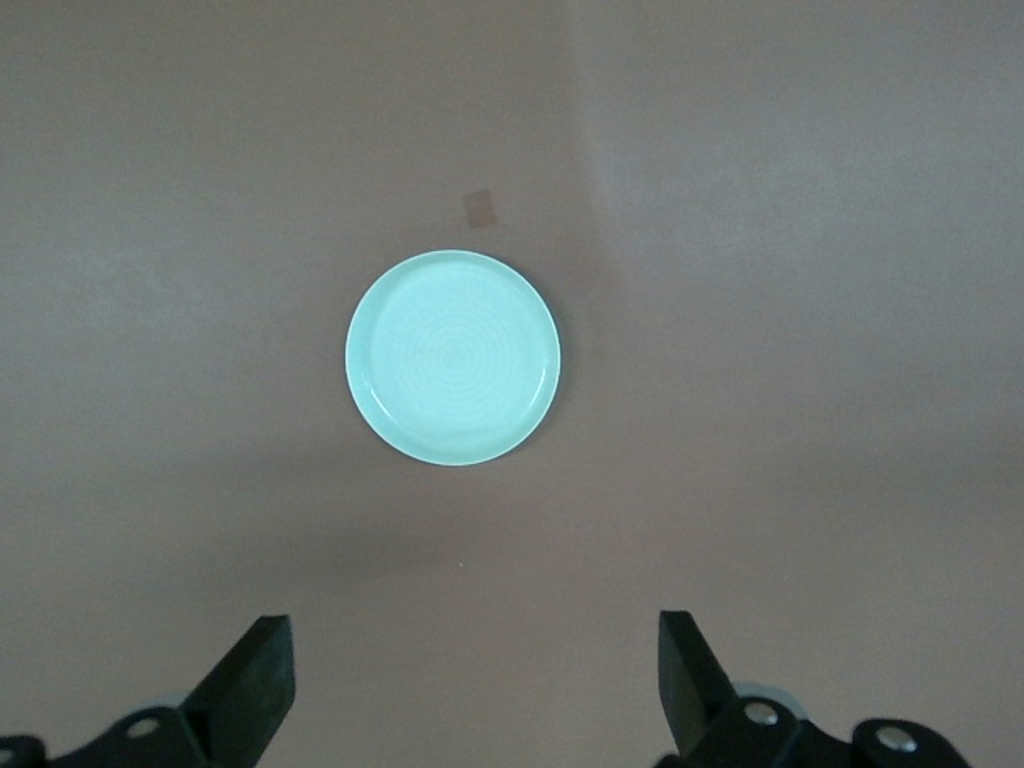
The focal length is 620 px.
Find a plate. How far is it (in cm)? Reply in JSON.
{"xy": [453, 356], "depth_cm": 54.8}
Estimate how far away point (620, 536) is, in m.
0.57
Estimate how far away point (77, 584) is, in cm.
58.8
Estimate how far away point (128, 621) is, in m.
0.59
